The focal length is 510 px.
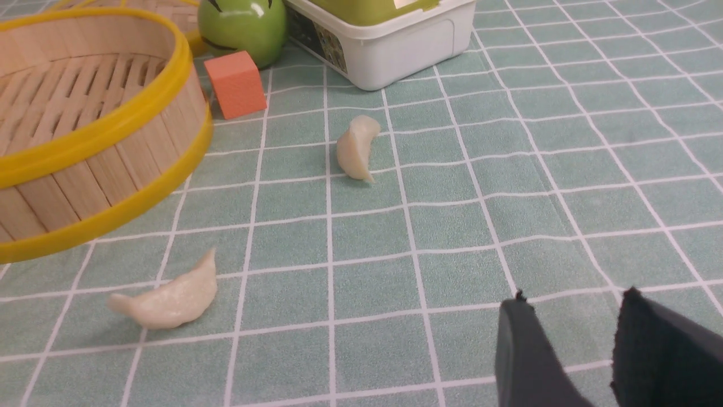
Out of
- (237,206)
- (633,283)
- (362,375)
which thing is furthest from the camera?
(237,206)

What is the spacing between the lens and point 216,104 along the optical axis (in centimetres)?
42.6

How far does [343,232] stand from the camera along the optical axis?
0.308 m

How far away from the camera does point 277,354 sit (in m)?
0.251

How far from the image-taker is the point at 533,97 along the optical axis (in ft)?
1.294

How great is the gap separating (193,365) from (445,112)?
0.825ft

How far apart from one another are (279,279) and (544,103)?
24.0 centimetres

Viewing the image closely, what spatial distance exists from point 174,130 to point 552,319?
26.0cm

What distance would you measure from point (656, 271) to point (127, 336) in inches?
10.90

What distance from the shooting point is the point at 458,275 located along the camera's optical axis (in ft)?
0.908

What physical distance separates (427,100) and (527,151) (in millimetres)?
96

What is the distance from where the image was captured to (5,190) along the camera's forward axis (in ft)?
0.917

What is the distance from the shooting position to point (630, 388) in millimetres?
101

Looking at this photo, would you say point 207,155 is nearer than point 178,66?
No

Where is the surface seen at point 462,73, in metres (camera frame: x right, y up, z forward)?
(0.076, 0.117, 0.429)

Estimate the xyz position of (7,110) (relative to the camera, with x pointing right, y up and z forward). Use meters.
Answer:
(-0.275, 0.077, 0.387)

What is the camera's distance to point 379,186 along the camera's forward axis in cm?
33.5

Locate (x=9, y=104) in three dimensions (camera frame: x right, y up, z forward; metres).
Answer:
(-0.278, 0.083, 0.392)

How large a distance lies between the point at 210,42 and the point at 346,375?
310 mm

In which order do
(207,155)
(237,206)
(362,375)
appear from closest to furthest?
(362,375)
(237,206)
(207,155)

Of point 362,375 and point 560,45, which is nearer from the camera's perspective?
point 362,375

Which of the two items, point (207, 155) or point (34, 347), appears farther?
point (207, 155)

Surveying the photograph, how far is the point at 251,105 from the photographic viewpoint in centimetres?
40.9
